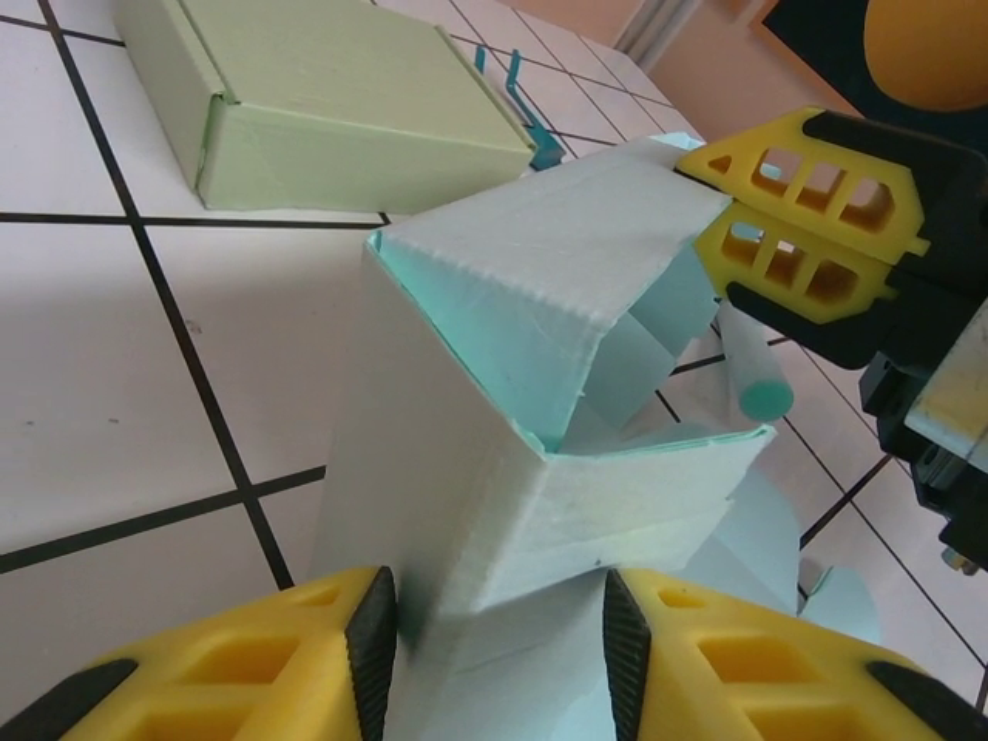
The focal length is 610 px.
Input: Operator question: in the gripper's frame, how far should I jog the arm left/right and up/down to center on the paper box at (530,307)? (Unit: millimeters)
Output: right: 4, then up: 43
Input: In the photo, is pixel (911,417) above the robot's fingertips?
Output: yes
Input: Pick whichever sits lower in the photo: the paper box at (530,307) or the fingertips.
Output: the fingertips
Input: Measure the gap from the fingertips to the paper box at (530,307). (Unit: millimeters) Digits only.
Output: 45
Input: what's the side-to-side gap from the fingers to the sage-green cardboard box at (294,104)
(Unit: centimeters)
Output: left: 6.9
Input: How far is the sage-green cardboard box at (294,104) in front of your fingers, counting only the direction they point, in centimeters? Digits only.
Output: 15.7
